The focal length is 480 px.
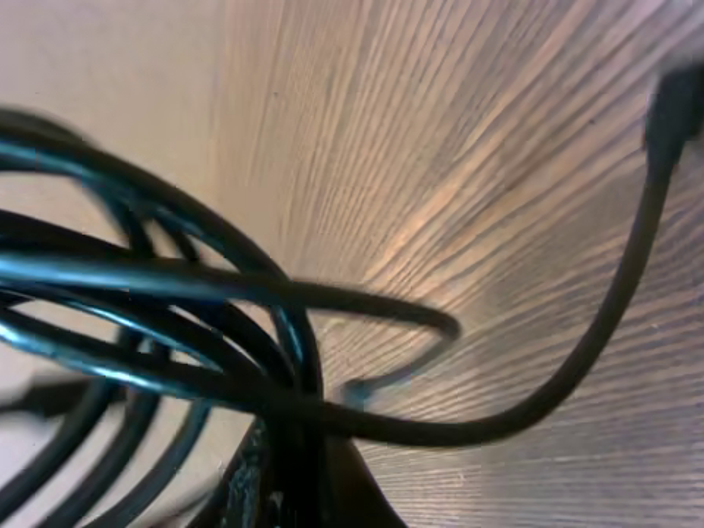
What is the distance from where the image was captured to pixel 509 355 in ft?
0.705

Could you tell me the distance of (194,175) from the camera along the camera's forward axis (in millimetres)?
765

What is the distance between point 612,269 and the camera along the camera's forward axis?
0.539 feet

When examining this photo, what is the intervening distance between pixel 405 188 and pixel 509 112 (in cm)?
8.2

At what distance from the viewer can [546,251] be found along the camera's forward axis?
0.187 metres

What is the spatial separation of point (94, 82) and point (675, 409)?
62.3 cm

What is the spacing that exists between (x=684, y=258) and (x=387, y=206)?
0.523 feet

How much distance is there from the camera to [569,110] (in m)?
0.167

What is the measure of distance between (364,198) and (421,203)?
6.1 centimetres

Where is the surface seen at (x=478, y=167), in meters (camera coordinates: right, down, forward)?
(0.054, -0.042, 0.210)

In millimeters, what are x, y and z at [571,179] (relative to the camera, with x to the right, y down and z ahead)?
(76, -29, 172)

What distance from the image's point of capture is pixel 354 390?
376 mm

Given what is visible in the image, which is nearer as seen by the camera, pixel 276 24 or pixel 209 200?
pixel 276 24

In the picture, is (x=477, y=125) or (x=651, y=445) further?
(x=477, y=125)

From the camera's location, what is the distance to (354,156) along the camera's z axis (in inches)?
12.07

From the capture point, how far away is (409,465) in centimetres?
31.8

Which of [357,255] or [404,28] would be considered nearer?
[404,28]
